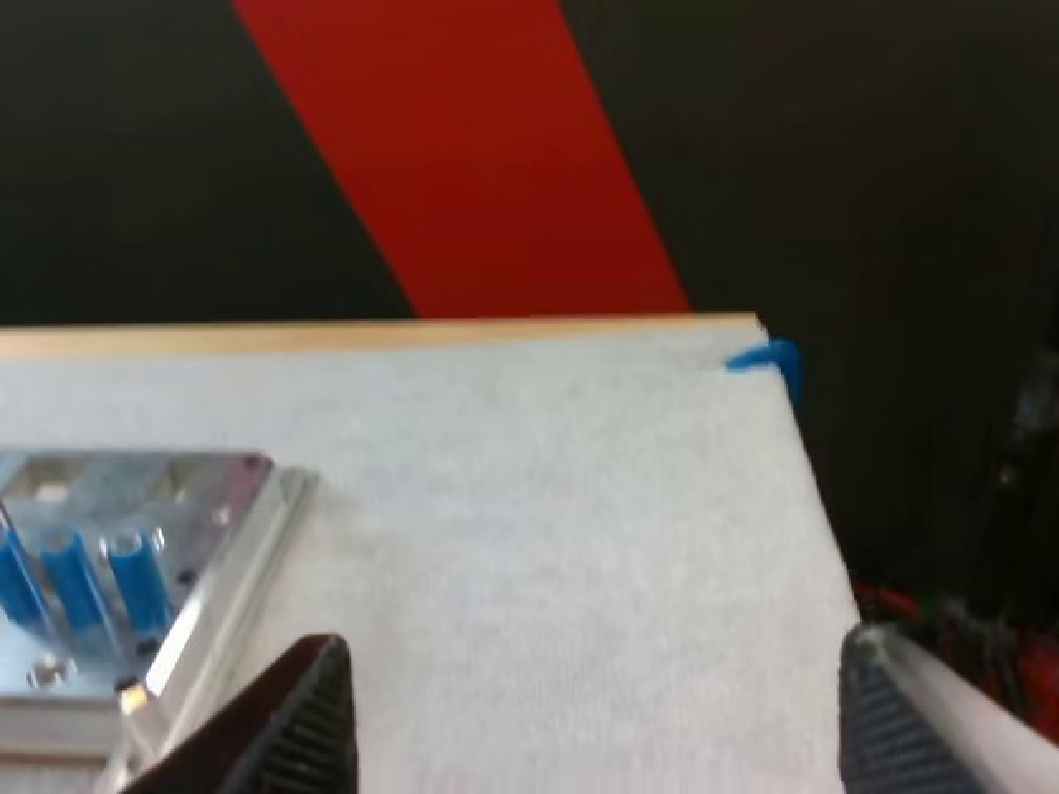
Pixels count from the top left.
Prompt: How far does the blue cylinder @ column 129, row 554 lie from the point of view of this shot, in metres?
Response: 0.46 m

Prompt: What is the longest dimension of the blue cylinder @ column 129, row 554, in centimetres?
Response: 5 cm

